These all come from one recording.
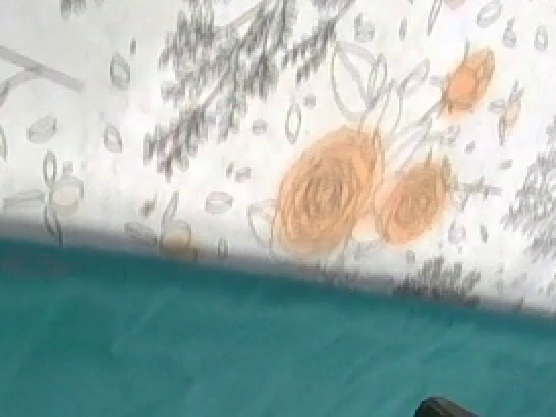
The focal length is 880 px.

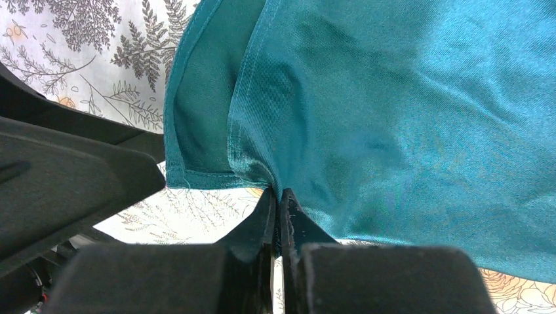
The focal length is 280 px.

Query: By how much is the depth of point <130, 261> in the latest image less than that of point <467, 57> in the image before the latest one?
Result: 23 cm
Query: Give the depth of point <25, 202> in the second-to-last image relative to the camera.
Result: 18 cm
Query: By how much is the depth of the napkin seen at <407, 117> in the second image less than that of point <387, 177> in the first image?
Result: 11 cm
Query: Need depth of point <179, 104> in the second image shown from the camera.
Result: 17 cm
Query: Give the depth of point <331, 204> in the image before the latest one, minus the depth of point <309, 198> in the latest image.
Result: 8 cm
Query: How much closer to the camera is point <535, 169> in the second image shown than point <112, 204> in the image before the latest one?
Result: 6 cm
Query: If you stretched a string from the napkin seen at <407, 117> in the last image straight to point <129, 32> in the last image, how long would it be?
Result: 19 cm
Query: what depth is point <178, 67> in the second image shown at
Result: 17 cm
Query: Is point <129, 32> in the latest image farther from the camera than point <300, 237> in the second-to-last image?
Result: no
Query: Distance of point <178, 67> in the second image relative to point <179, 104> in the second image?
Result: 2 cm
